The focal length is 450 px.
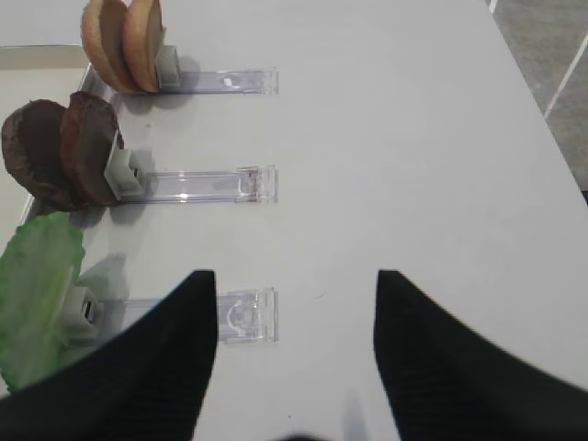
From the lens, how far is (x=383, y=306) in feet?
0.365

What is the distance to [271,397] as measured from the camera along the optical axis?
0.985 ft

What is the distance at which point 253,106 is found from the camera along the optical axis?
0.477 meters

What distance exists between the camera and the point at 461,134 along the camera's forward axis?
0.454m

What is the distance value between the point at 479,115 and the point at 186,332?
0.453 metres

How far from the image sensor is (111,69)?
1.389ft

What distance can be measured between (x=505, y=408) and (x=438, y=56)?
0.536m

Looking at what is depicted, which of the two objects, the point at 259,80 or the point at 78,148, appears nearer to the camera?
the point at 78,148

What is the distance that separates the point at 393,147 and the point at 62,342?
1.069ft

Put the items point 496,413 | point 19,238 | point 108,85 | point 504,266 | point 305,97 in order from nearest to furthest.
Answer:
1. point 496,413
2. point 19,238
3. point 504,266
4. point 108,85
5. point 305,97

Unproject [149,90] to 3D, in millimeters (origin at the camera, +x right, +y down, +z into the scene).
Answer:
(-147, -116, 450)

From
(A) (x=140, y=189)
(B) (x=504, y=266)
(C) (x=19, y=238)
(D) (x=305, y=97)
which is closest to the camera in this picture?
(C) (x=19, y=238)

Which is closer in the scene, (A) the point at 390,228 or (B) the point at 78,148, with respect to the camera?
(B) the point at 78,148

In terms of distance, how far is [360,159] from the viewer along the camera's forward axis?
433 mm

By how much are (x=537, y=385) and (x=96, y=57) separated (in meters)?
0.444

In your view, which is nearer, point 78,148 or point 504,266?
point 78,148

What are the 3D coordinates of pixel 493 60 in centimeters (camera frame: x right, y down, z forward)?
(23.1, -17.2, 53.1)

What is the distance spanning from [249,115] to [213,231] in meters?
0.148

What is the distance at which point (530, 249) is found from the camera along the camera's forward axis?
14.70 inches

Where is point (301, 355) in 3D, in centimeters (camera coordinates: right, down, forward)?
(0.4, 10.5, 31.7)

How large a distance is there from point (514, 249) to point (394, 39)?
1.008 feet

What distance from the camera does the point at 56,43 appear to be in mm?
538

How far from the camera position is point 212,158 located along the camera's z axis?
432mm
